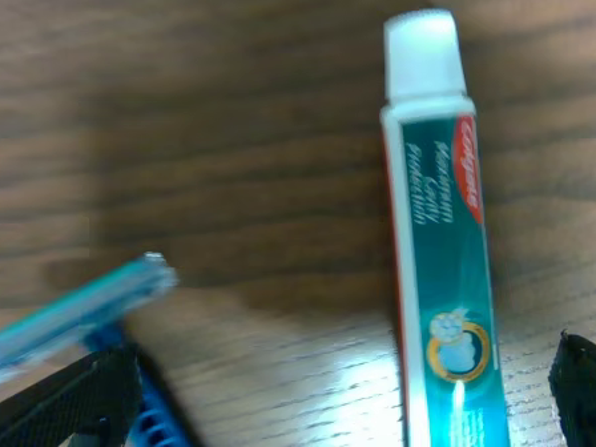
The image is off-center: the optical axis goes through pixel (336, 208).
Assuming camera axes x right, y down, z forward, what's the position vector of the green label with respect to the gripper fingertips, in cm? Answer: (3.1, 1.0, 0.6)
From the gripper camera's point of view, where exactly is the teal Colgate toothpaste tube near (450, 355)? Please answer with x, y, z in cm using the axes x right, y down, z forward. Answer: (2.6, 3.4, 10.0)
